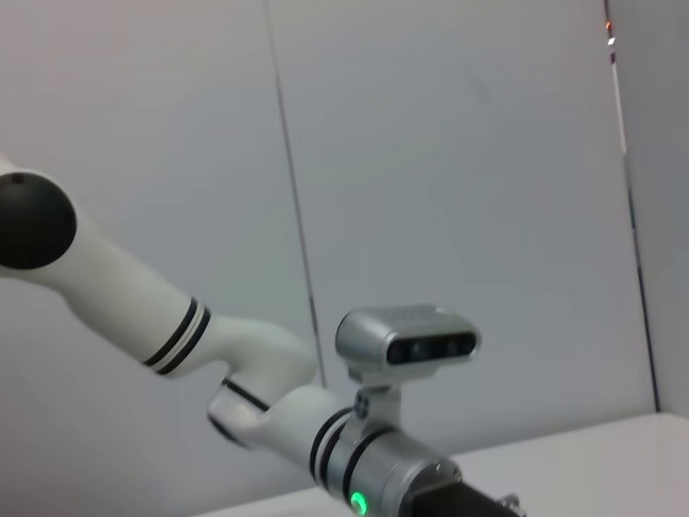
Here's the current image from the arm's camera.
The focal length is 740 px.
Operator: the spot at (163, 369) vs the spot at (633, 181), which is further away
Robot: spot at (633, 181)
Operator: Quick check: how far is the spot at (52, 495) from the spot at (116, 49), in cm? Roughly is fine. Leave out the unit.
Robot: 52
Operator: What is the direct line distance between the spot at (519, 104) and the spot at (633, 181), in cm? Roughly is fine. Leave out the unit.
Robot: 18
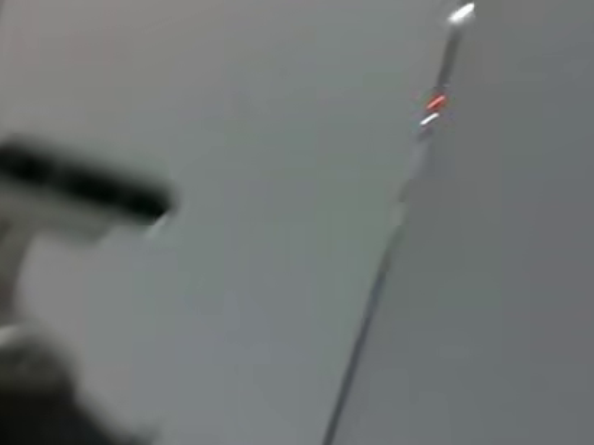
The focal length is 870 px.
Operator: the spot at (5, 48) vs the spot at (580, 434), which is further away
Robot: spot at (5, 48)
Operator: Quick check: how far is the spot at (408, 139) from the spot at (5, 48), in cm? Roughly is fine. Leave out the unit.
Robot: 42
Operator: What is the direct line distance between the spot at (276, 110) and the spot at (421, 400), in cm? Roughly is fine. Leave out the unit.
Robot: 33
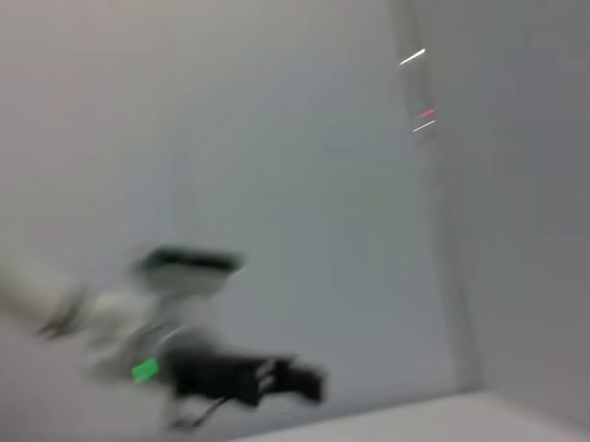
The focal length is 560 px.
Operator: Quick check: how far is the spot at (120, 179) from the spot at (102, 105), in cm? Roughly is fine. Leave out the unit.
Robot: 11
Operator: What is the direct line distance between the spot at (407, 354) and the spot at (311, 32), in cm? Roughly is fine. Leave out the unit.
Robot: 57
